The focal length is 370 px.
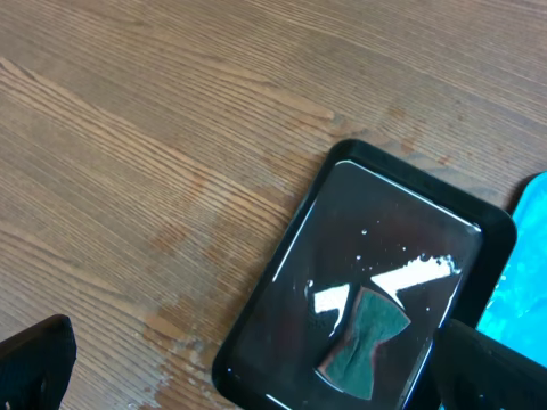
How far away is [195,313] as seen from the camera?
37.5cm

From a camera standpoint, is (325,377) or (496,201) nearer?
(325,377)

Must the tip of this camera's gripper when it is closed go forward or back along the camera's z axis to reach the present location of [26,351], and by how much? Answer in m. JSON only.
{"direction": "back", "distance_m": 0.023}

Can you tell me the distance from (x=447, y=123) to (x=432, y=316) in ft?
0.672

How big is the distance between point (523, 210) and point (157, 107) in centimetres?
40.4

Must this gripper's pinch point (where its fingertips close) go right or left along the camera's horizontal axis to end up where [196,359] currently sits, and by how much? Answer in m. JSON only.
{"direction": "left", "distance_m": 0.071}

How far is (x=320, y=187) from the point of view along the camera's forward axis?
39.5 centimetres

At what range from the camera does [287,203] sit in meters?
0.396

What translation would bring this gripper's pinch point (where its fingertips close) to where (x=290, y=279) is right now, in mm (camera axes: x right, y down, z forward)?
(22, 42, 283)

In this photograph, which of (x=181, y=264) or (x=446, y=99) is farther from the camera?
(x=446, y=99)

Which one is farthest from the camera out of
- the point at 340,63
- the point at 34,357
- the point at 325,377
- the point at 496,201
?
the point at 340,63

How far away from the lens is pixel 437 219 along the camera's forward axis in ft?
1.273

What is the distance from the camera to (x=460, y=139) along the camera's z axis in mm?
407

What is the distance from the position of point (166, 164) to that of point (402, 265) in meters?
0.272

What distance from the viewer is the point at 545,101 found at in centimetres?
41.4

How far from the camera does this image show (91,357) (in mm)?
367

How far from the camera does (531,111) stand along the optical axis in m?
0.412

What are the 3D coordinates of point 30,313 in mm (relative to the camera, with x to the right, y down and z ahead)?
(-259, 116, 377)

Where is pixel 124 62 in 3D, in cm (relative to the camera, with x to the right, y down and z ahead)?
(-18.0, -17.2, 43.6)

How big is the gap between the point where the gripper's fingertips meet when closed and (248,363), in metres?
0.294

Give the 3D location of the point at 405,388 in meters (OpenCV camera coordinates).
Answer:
(0.125, 0.175, 0.356)

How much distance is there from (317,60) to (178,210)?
0.233m

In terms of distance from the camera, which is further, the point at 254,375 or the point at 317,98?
the point at 317,98

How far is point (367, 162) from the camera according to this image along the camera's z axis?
1.289 feet

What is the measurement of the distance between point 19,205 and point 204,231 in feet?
0.707

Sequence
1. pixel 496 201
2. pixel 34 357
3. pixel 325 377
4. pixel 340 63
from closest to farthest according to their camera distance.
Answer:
pixel 34 357 < pixel 325 377 < pixel 496 201 < pixel 340 63

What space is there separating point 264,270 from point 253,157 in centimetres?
12.6
